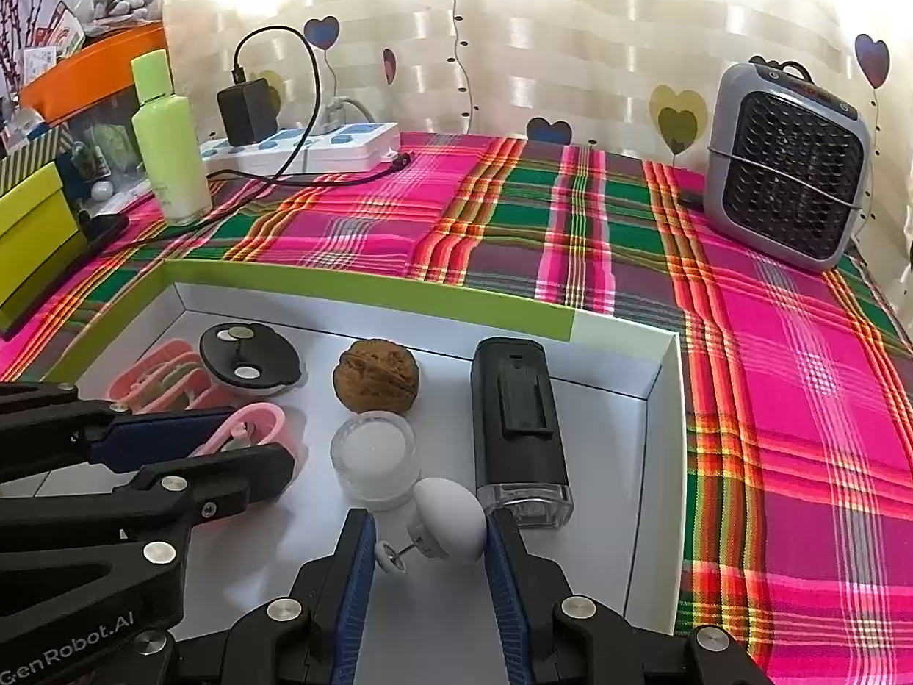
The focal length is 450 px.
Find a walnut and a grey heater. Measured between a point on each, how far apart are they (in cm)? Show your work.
Walnut: pixel (377, 375), depth ≈ 15.0 cm
Grey heater: pixel (773, 183), depth ≈ 19.7 cm
Difference across the image ≈ 27.3 cm
Depth difference = 19.7 - 15.0 = 4.7 cm
Straight-line distance = √(difference across the image² + depth difference²) = √(27.3² + 4.7²) = 27.7 cm
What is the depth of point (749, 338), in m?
0.183
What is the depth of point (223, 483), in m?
0.116
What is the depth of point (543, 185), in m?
0.299
